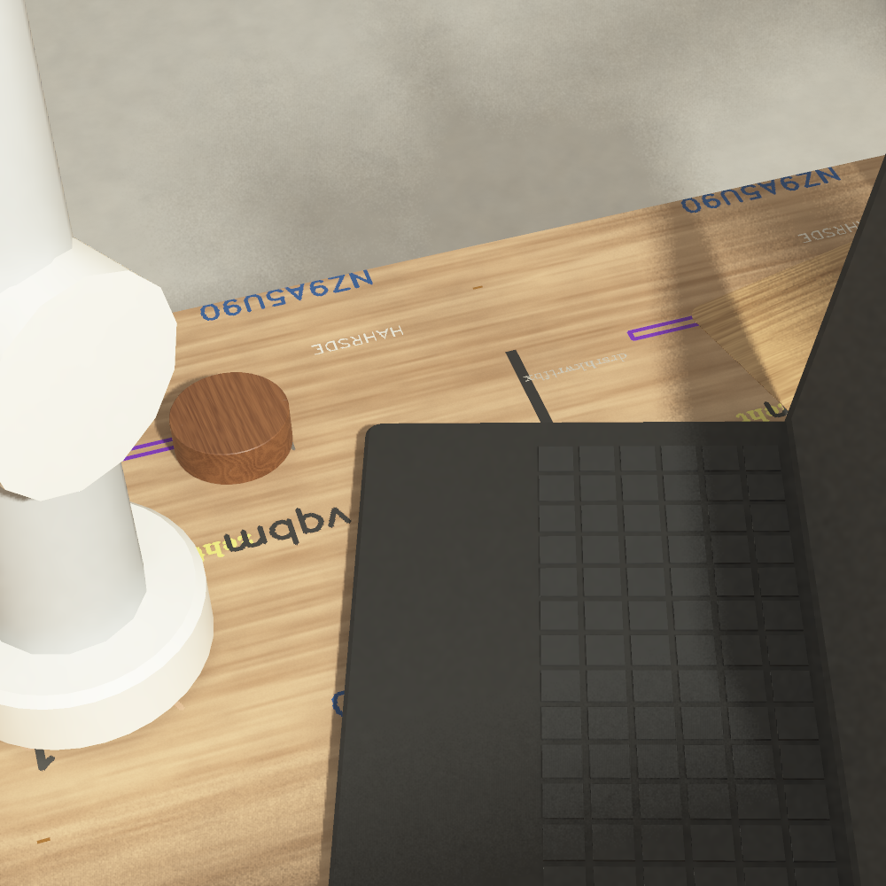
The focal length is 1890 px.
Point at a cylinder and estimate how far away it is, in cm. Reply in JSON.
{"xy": [231, 428], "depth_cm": 88.8}
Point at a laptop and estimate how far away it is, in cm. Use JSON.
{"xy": [628, 640], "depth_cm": 79.9}
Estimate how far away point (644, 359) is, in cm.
94.3
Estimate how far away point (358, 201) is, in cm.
234.4
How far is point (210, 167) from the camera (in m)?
2.41
